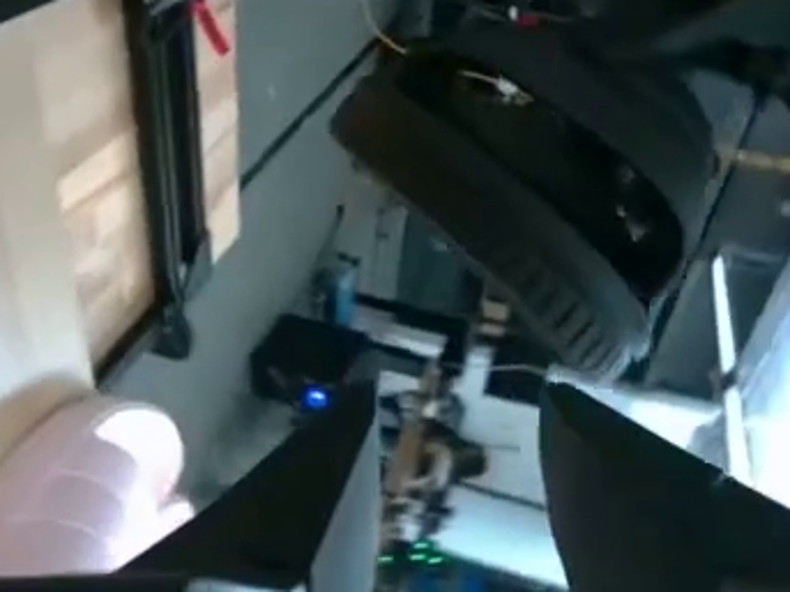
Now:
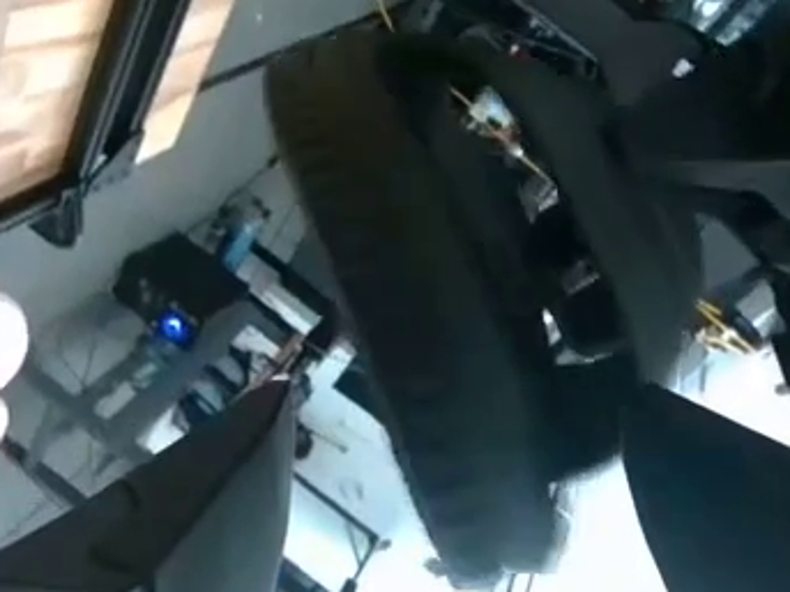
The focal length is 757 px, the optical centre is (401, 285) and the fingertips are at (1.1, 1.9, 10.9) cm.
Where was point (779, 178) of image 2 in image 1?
[729, 19]
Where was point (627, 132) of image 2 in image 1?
[594, 40]
